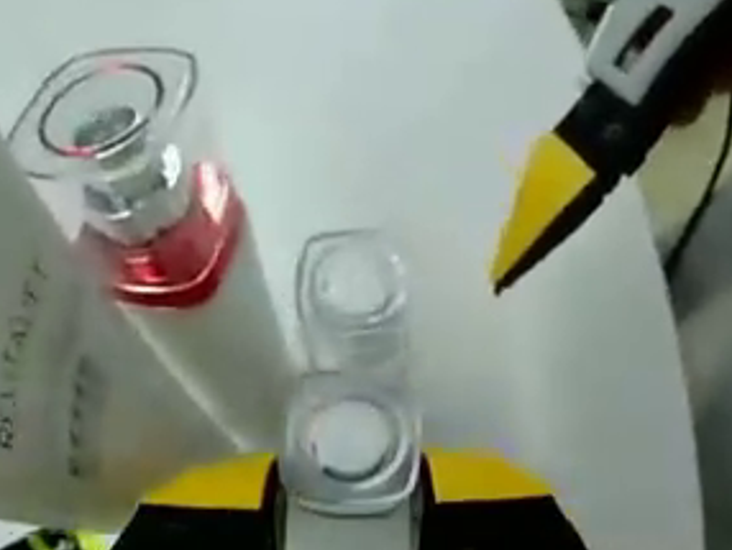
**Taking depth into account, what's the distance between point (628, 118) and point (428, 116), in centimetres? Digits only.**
20.5

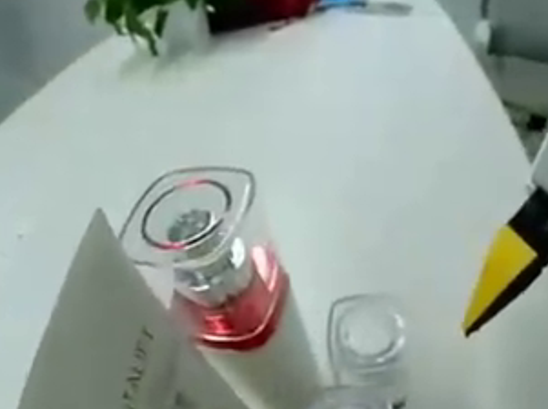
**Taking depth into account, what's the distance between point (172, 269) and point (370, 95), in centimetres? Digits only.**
46.2

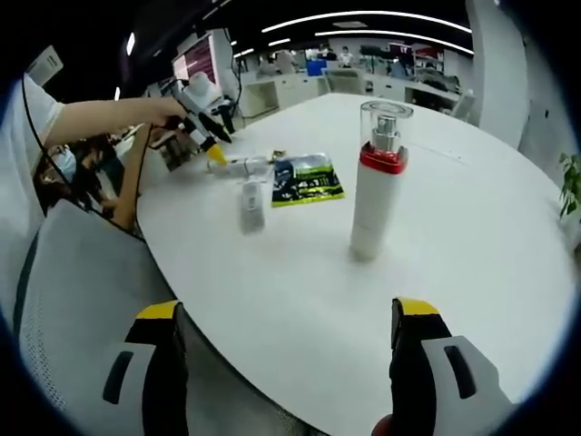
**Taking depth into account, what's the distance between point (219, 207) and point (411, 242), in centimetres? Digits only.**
31.8

